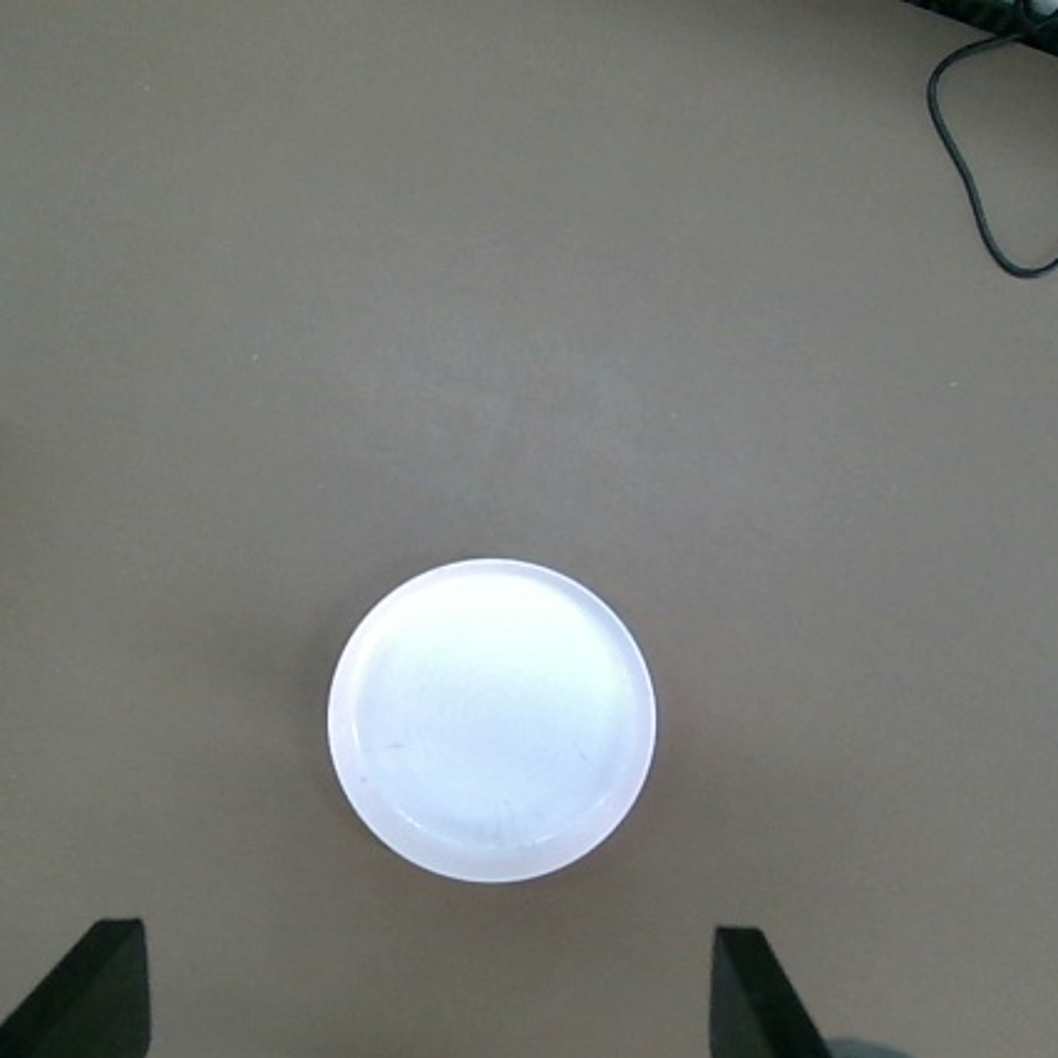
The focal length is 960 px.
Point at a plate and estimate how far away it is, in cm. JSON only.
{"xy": [492, 709], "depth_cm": 55.7}
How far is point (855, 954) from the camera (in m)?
0.568
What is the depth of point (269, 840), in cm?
57.0
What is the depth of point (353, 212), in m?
0.547
